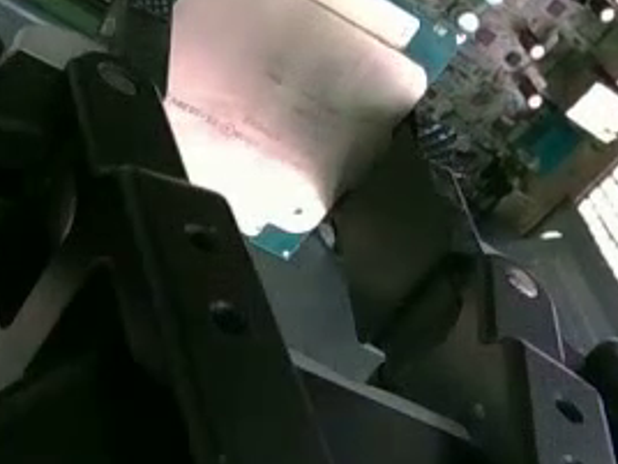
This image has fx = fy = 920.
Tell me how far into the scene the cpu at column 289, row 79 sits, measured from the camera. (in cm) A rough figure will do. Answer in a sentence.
Along the camera's viewing axis, the cpu at column 289, row 79 is 14 centimeters out.

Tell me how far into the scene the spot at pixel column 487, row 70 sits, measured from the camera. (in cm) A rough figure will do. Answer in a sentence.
Along the camera's viewing axis, the spot at pixel column 487, row 70 is 37 centimeters out.

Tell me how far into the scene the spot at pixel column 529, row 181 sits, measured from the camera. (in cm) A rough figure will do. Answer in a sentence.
Along the camera's viewing axis, the spot at pixel column 529, row 181 is 39 centimeters out.

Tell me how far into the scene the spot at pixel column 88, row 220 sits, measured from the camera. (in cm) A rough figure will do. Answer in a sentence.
Along the camera's viewing axis, the spot at pixel column 88, row 220 is 9 centimeters out.

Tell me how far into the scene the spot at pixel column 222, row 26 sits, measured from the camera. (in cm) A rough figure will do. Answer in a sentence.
Along the camera's viewing axis, the spot at pixel column 222, row 26 is 14 centimeters out.

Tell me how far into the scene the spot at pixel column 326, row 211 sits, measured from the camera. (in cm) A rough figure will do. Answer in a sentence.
Along the camera's viewing axis, the spot at pixel column 326, row 211 is 16 centimeters out.

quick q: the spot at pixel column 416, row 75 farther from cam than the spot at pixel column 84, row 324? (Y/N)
Y

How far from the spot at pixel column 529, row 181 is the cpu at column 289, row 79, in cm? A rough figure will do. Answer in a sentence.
The direct distance between the cpu at column 289, row 79 and the spot at pixel column 529, row 181 works out to 26 centimeters.

